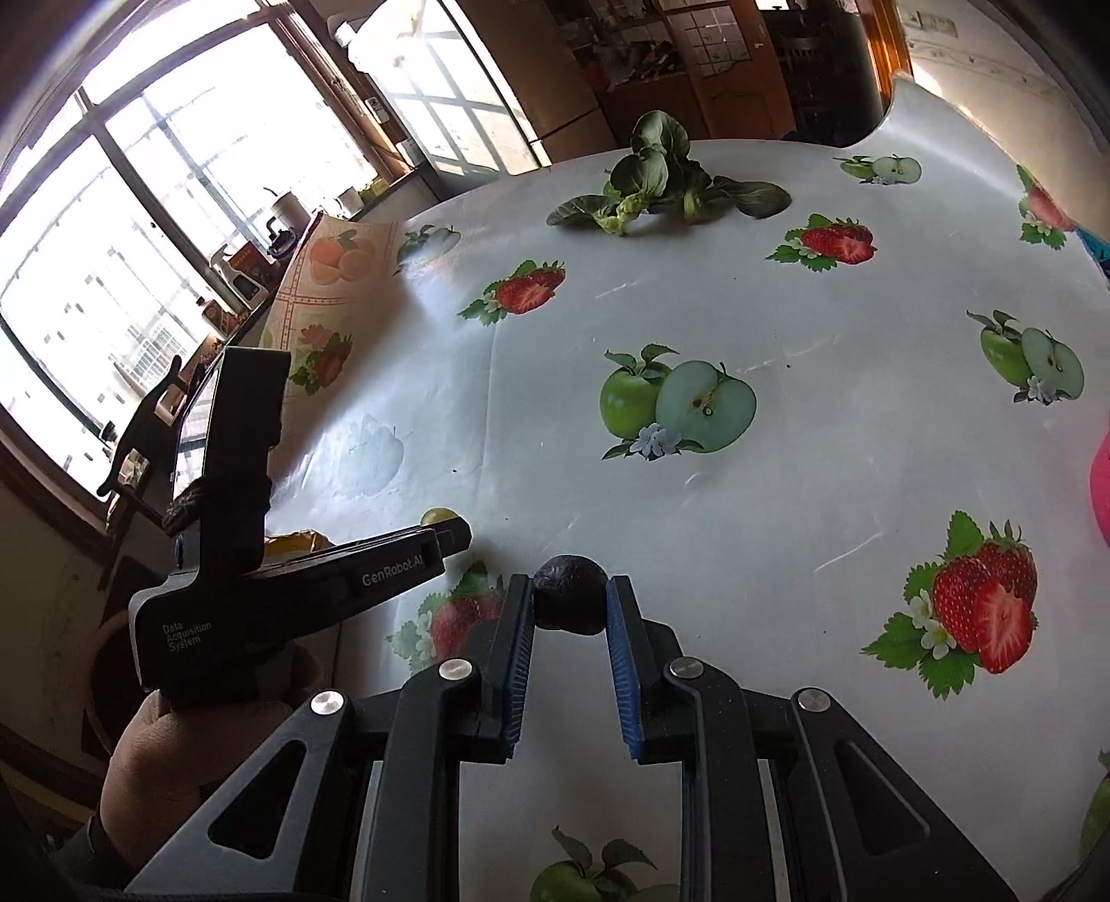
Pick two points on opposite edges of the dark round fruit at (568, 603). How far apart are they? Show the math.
True size ≈ 2.3 cm
Edges: (567, 631), (571, 555)
Size in the image = √((571 − 567)² + (631 − 555)²) = 76 px
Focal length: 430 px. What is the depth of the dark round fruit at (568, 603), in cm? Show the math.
Distance from the camera = focal length × true size ÷ size in the image = 430 × 2.3 ÷ 76 = 13.0 cm
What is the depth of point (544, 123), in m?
1.097
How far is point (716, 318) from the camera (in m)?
0.253
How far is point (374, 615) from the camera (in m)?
0.254
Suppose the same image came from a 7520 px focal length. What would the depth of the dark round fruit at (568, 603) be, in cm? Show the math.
Distance from the camera = focal length × true size ÷ size in the image = 7520 × 2.3 ÷ 76 = 227.6 cm
